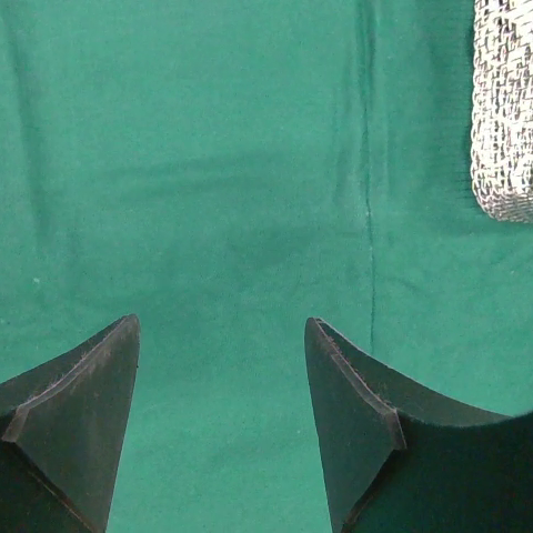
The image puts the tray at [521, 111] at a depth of 242 millimeters.
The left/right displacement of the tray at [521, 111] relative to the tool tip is 165 millimeters right.
